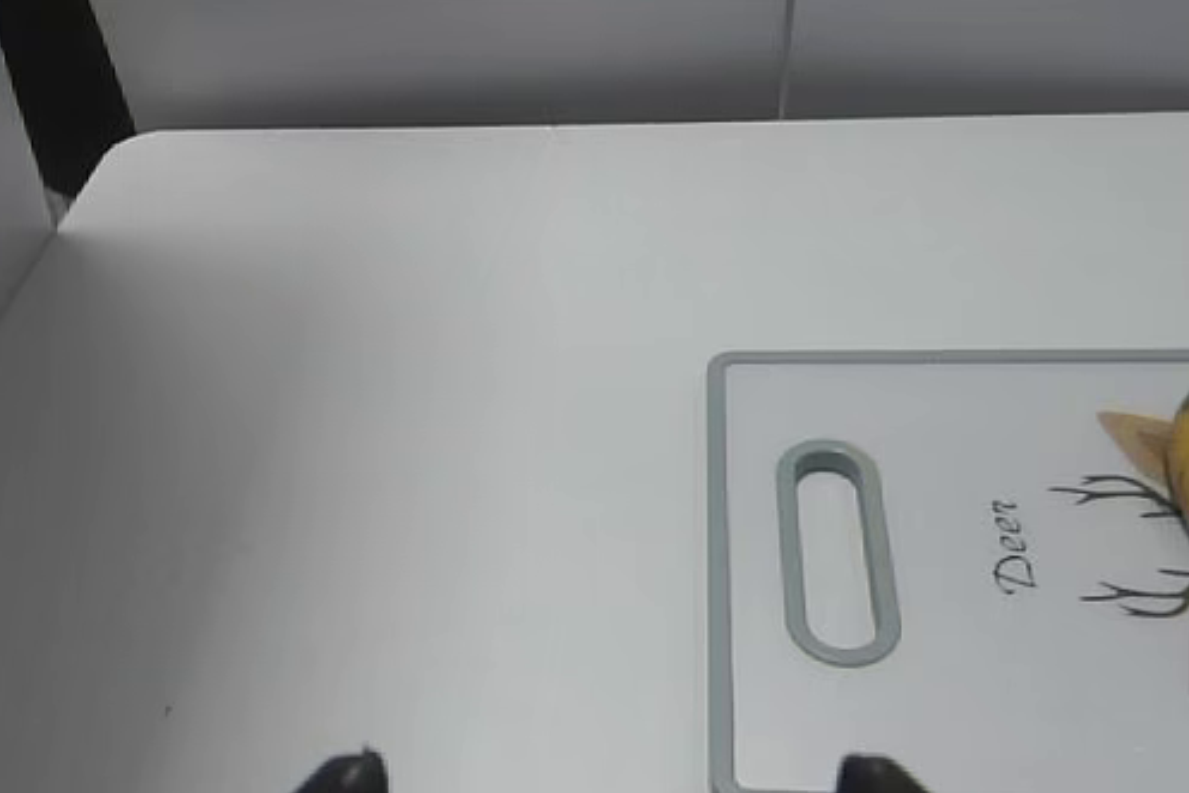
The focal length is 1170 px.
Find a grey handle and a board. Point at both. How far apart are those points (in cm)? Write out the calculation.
Grey handle: pixel (835, 458), depth ≈ 48.0 cm
Board: pixel (1087, 676), depth ≈ 40.4 cm
Difference across the image ≈ 10.5 cm
Depth difference = 48.0 - 40.4 = 7.6 cm
Total distance = √(difference across the image² + depth difference²) = √(10.5² + 7.6²) = 13.0 cm
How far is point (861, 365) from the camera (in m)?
0.517
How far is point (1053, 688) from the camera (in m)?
0.401
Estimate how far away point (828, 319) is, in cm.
54.5
